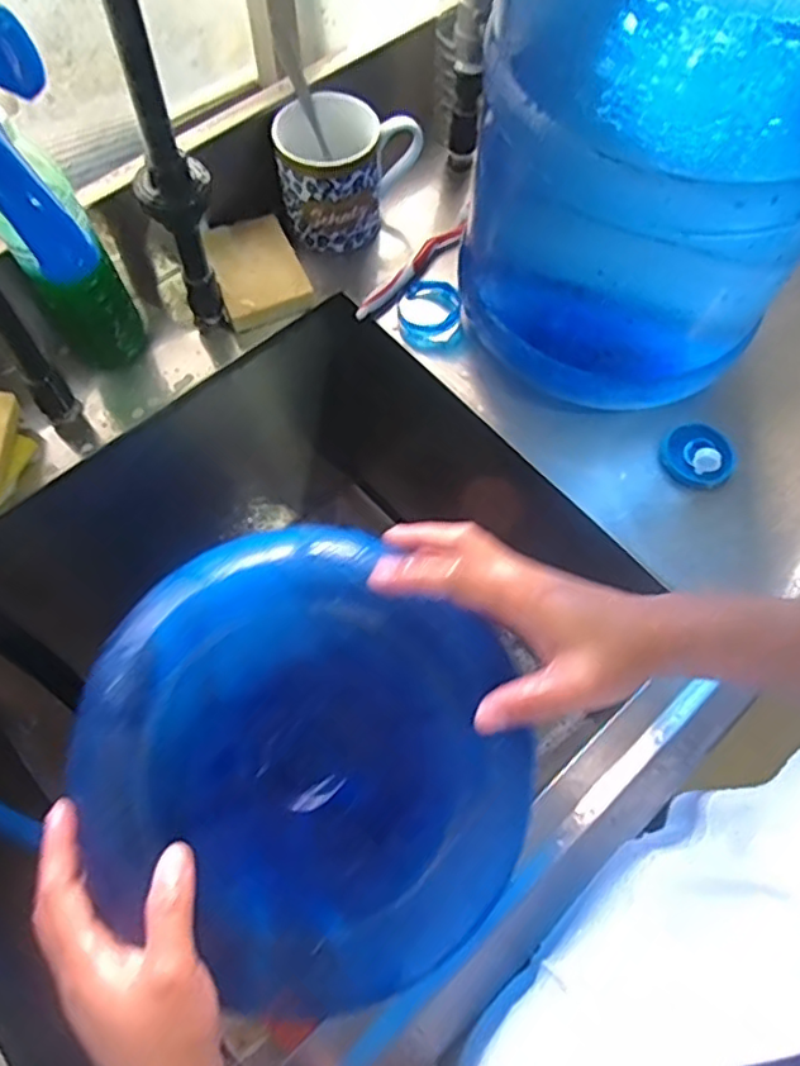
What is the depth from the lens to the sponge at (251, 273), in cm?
65.3
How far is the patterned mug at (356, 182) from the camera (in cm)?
66.0
